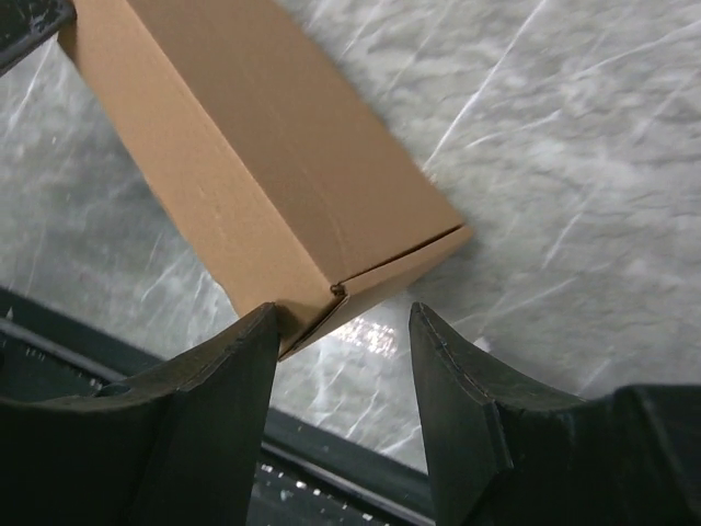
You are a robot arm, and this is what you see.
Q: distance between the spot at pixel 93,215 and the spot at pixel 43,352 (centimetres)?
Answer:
10.9 cm
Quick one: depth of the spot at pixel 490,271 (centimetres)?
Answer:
21.6 cm
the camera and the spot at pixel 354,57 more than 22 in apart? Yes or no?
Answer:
no
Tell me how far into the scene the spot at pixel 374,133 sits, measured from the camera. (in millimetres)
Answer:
209 mm
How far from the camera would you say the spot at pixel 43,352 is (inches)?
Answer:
12.2 in
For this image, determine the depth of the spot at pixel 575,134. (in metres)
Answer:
0.204 m
